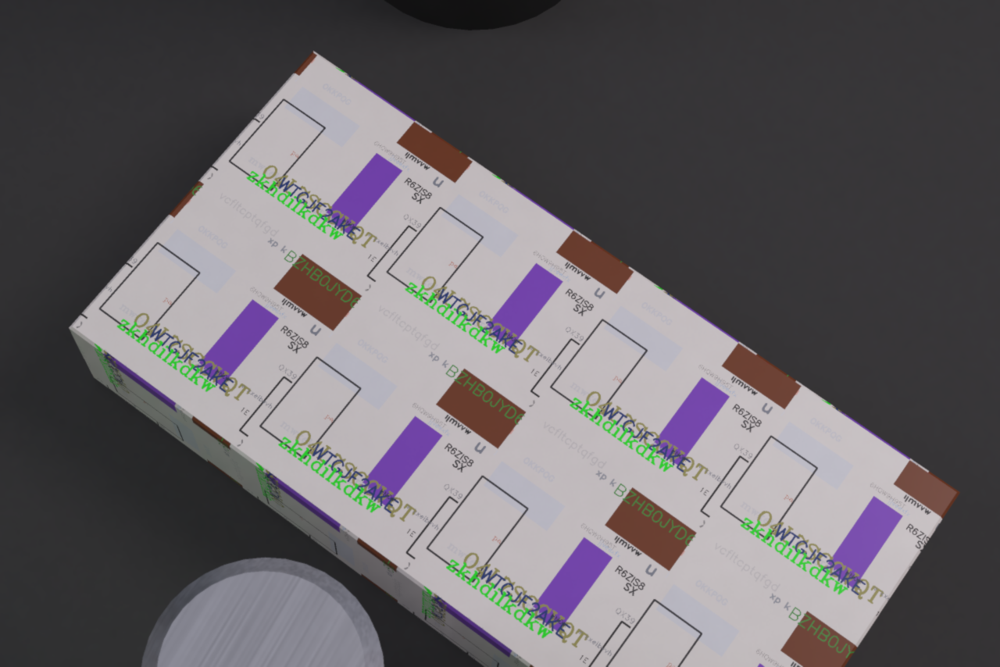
How far apart, point to point, are the box at (498, 408) and point (584, 168) (inches)?
4.3
How far apart, point to point, are point (212, 235) and point (545, 524) (inches)?
5.0
How far apart, point to point, are point (534, 618) and point (516, 533) (inches)?
0.9
